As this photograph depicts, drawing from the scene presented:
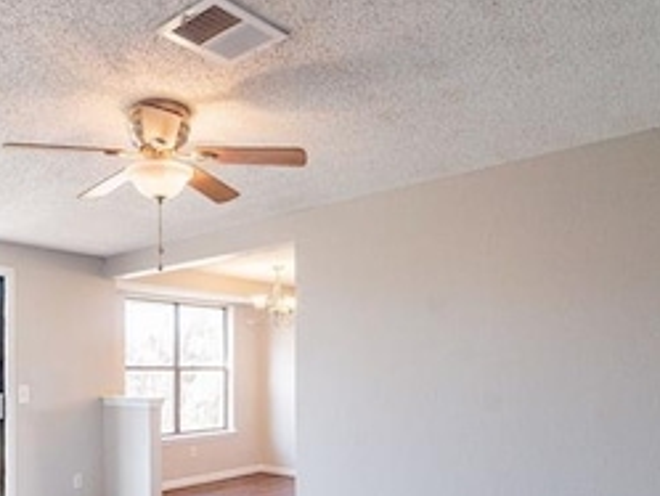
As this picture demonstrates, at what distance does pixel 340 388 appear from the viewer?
151 inches

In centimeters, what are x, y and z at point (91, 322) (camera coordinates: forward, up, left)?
(526, -66, 214)

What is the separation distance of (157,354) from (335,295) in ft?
12.1

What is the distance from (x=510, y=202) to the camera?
11.3 feet

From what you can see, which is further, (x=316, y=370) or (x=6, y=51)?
(x=316, y=370)

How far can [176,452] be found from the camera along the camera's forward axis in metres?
6.68

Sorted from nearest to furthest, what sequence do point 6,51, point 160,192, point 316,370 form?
1. point 6,51
2. point 160,192
3. point 316,370

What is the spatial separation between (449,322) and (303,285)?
1.03 metres

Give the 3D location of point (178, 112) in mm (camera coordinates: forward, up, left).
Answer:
(2514, 501, 614)

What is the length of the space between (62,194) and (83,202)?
18cm

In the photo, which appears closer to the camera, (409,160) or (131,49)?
(131,49)

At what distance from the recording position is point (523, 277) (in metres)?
3.34

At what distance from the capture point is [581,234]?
322 centimetres

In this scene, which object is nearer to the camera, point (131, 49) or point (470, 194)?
point (131, 49)

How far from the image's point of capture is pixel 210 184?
2.64 metres

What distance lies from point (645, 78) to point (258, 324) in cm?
608

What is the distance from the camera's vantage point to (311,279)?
161 inches

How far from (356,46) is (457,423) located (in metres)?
2.02

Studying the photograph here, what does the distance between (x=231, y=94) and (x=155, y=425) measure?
334cm

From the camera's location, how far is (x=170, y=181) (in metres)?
2.45

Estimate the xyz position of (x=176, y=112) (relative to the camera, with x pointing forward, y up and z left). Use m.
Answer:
(2.51, 0.50, 0.62)

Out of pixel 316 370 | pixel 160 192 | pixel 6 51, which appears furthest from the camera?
pixel 316 370

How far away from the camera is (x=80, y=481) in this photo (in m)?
4.93
